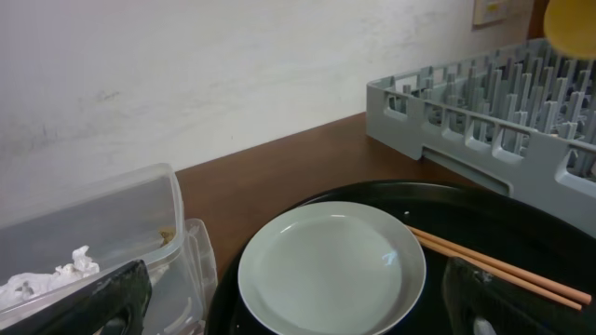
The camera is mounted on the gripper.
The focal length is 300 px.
Any pale grey plate in view? Yes or no?
yes
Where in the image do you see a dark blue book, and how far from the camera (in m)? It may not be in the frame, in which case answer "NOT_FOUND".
NOT_FOUND
